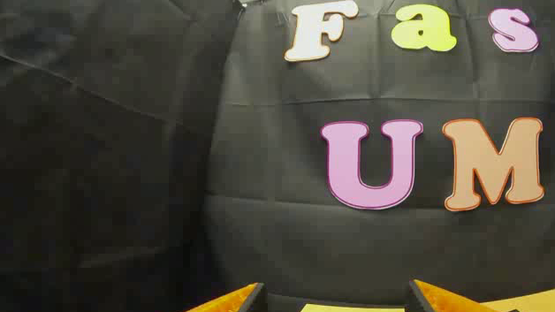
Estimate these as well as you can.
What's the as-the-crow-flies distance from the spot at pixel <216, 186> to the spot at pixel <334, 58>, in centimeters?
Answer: My estimate is 68.4 cm.
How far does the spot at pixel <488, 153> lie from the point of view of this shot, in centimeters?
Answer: That's 65.8 cm.
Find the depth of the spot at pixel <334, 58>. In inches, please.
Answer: Somewhere near 37.2 in.
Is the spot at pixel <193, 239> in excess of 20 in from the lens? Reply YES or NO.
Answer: YES
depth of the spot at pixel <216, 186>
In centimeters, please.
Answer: 103.7 cm.
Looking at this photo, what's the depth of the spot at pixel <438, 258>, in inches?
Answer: 26.7 in.
